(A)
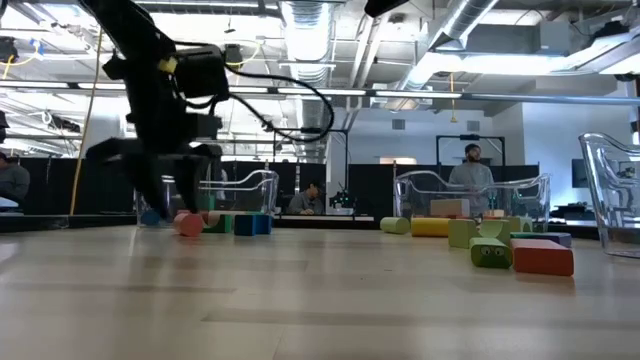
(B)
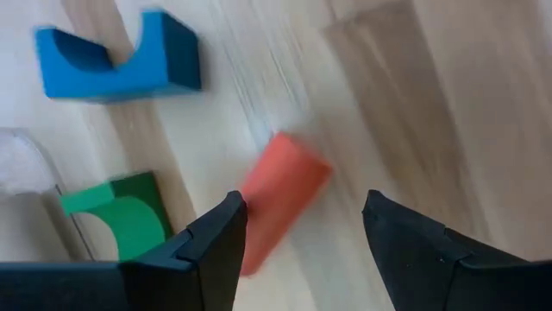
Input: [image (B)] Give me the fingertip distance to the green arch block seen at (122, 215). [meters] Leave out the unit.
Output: 0.093
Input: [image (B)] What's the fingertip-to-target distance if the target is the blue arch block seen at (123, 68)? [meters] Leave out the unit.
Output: 0.093
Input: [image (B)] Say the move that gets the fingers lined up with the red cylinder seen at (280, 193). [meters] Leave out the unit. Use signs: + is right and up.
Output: [-0.009, 0.003]
